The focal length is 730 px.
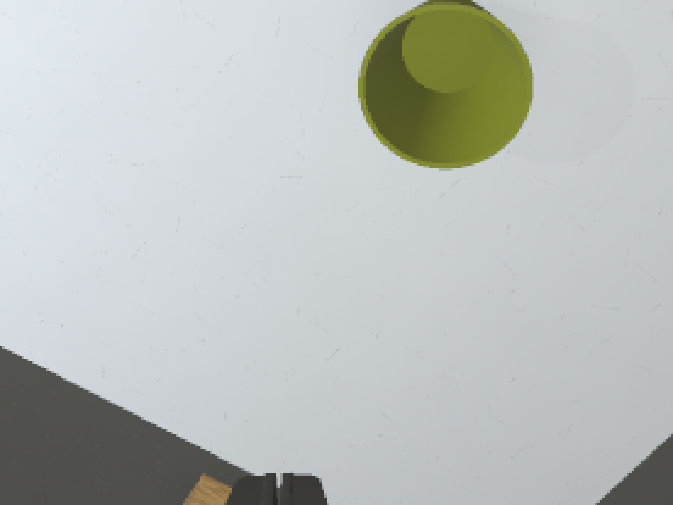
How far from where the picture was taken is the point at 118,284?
1.831 ft

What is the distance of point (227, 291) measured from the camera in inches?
21.46

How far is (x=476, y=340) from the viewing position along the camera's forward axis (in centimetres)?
53.2

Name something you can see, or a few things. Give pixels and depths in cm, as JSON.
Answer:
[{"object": "cup", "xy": [445, 84], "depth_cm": 43.3}]

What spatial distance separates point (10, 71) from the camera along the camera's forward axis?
0.481m

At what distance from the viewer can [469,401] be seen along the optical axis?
1.842 ft

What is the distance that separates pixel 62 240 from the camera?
1.790 ft

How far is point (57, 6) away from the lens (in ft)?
1.482
